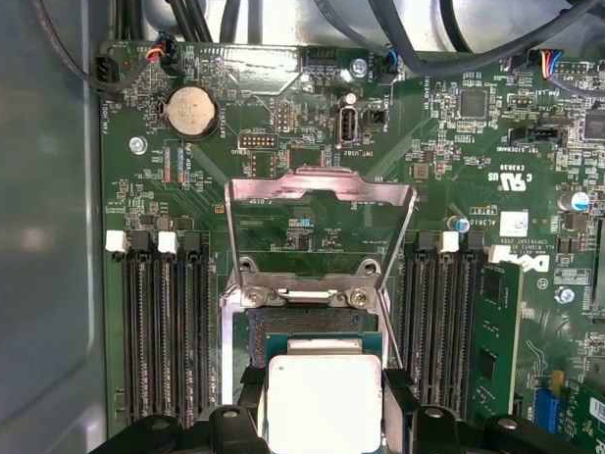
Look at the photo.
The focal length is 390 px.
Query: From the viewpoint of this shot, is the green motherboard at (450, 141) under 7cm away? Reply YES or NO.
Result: NO
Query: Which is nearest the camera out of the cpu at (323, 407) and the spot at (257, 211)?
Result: cpu at (323, 407)
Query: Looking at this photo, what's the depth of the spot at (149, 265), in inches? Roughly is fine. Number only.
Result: 7
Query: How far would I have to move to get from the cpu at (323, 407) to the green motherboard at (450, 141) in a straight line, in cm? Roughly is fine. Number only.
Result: 12
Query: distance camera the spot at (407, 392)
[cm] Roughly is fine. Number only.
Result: 12
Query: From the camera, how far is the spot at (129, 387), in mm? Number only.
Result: 175
